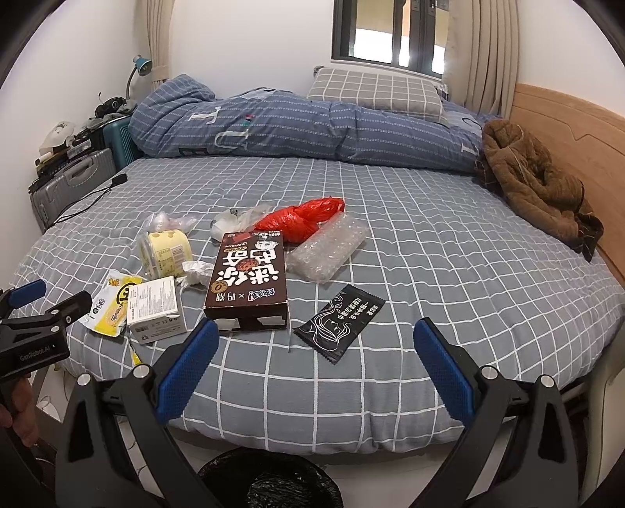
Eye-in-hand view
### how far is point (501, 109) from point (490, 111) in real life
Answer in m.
roughly 0.086 meters

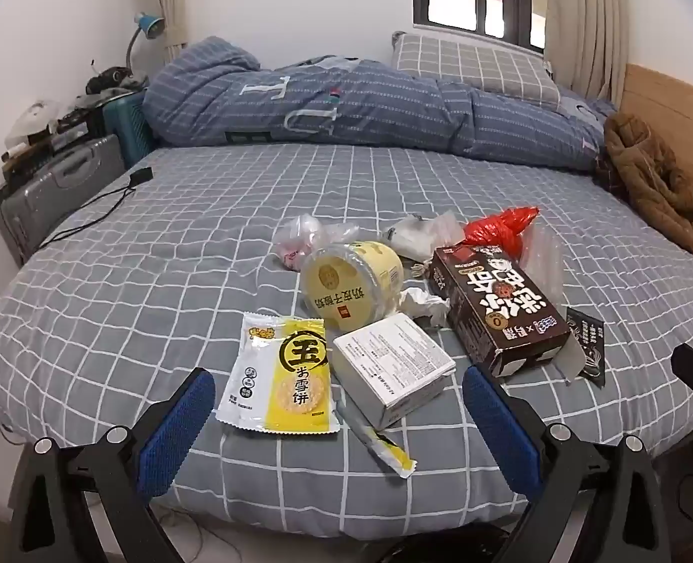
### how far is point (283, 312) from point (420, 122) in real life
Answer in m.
roughly 0.705 meters

